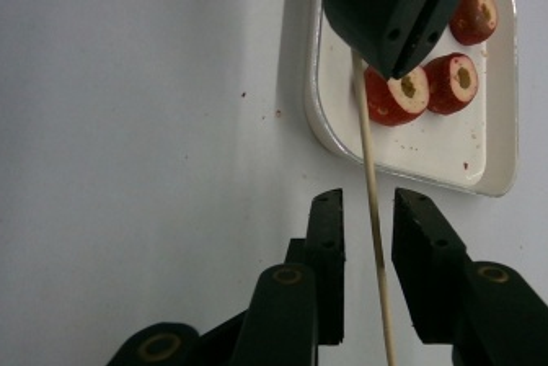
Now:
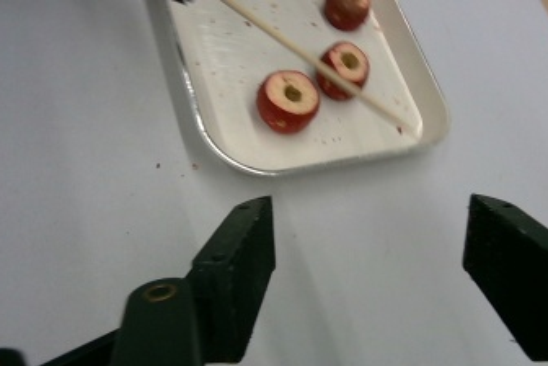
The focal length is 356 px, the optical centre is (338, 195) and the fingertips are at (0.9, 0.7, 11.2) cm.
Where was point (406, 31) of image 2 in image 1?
[512, 74]
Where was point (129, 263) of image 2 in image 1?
[177, 192]
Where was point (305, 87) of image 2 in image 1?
[421, 86]
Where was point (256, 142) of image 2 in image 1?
[346, 116]
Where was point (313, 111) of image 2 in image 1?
[418, 114]
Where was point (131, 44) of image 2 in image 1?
out of view
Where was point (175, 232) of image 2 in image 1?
[234, 177]
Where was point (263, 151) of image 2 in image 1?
[348, 127]
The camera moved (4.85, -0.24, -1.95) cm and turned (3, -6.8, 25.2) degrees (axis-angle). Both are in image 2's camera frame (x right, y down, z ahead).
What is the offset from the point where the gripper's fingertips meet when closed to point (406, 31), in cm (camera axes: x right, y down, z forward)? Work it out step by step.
In image 1: (512, 74)
Lens distortion: small
Corrected for the turn = (512, 74) rotated by (-3, 6.8, -25.2) degrees = (493, 14)
Parallax in x = 493 - 406 = 87 px
Pixels from centre = 493 - 338 = 155 px
Depth = (focal length · move right - pixels from centre · move ahead) / parallax = (356 · 4.85 - 155 · (-1.95)) / 87 = (1726.6 - (-302.25)) / 87 = 2028.85 / 87 = 23.3 cm
Right of the camera = (x - centre x) · depth / focal length = (406 - 338) · 23.3 / 356 = 4.5 cm
Down from the camera = (y - centre y) · depth / focal length = (31 - 195) · 23.3 / 356 = -10.7 cm
From the fingertips = (right, down, depth) - fingertips = (4.5, -10.7, 23.3) - (0.9, 0.7, 11.2) = (3.6, -11.4, 12.1) cm
If I closed now, would that point be between the fingertips? no
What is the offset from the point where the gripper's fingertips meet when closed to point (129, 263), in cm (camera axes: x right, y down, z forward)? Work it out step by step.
In image 1: (177, 192)
Lens distortion: small
Corrected for the turn = (177, 192) rotated by (-3, 6.8, -25.2) degrees = (241, 267)
Parallax in x = 241 - 129 = 112 px
Pixels from centre = 241 - 338 = -97 px
Depth = (focal length · move right - pixels from centre · move ahead) / parallax = (356 · 4.85 - (-97) · (-1.95)) / 112 = (1726.6 - 189.15) / 112 = 1537.45 / 112 = 13.7 cm
Right of the camera = (x - centre x) · depth / focal length = (129 - 338) · 13.7 / 356 = -8.0 cm
Down from the camera = (y - centre y) · depth / focal length = (263 - 195) · 13.7 / 356 = 2.6 cm
From the fingertips = (right, down, depth) - fingertips = (-8.0, 2.6, 13.7) - (0.9, 0.7, 11.2) = (-8.9, 1.9, 2.5) cm
If I closed now, would that point be between the fingertips? no
